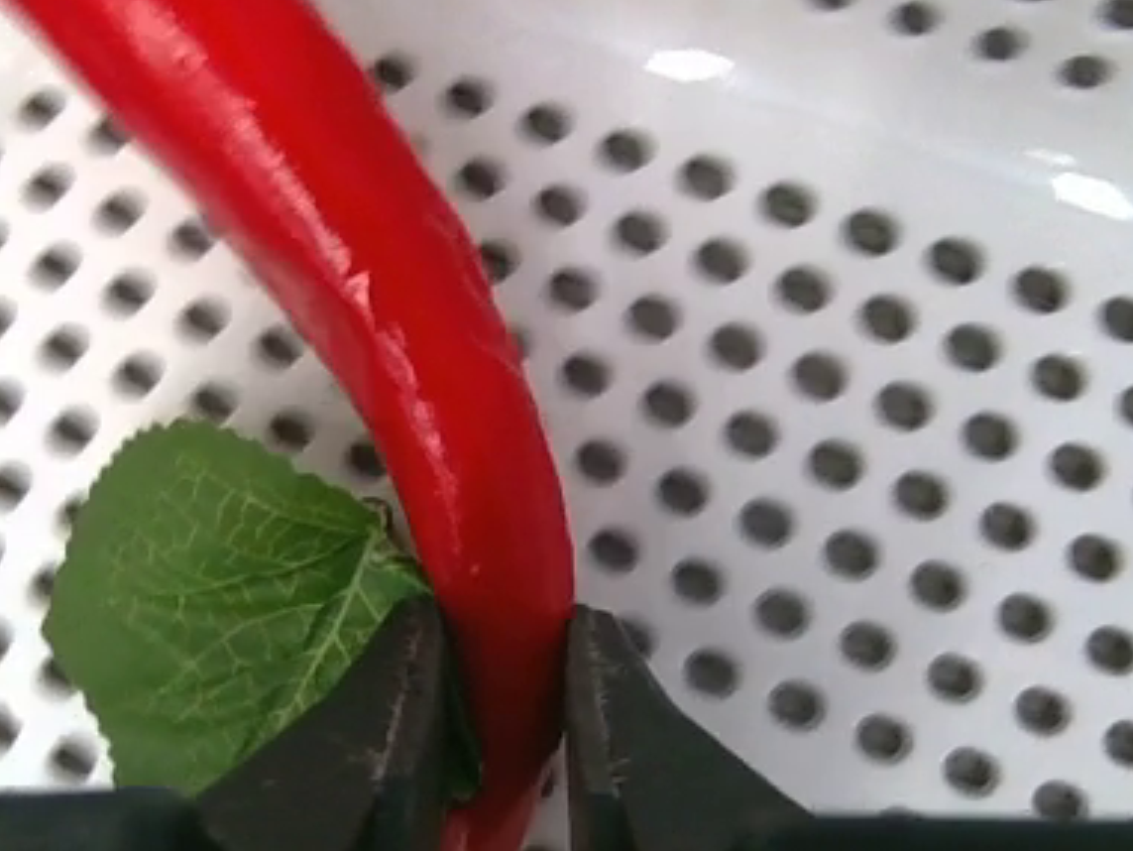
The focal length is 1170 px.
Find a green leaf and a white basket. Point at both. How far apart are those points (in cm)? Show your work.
Green leaf: pixel (221, 587), depth ~ 13.6 cm
White basket: pixel (962, 171), depth ~ 15.2 cm
Offset in the image plane ~ 10.7 cm
Depth offset = 15.2 - 13.6 = 1.6 cm
Total distance = sqrt(offset in the image plane**2 + depth offset**2) = sqrt(10.7**2 + 1.6**2) = 10.8 cm
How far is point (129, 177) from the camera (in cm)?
16.3
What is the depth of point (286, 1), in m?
0.118
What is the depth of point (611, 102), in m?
0.157
